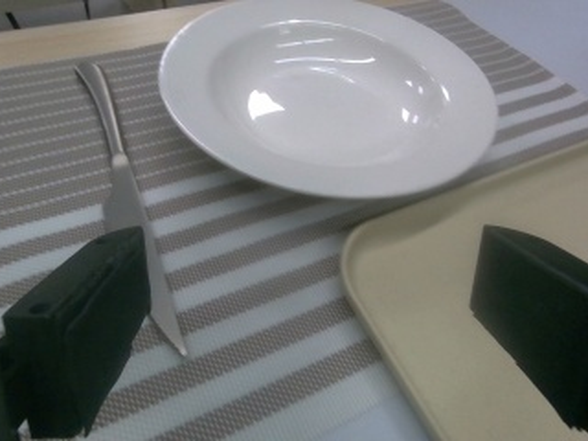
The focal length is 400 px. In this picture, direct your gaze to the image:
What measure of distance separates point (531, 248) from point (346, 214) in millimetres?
149

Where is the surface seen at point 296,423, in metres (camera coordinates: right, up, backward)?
(0.001, -0.082, -0.161)

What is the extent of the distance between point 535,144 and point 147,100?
0.274m

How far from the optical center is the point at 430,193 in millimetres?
239

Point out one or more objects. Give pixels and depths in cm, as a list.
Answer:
- knife (124, 197): 21.5 cm
- plate (327, 90): 29.0 cm

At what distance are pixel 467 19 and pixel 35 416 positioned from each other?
45.6 cm

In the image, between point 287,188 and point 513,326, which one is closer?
point 513,326

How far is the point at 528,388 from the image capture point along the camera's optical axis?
0.594 feet

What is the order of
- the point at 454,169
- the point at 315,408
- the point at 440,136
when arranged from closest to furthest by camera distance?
the point at 315,408 → the point at 454,169 → the point at 440,136

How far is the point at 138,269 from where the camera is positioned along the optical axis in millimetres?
83

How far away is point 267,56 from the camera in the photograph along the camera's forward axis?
293 millimetres

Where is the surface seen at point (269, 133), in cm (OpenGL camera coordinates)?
(-1.6, 5.6, -25.5)

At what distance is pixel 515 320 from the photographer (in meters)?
0.082

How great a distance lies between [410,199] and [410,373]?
101 mm

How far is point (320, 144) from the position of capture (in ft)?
0.837

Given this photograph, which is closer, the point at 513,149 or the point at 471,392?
the point at 471,392

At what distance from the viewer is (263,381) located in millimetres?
169

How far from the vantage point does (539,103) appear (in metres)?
0.320
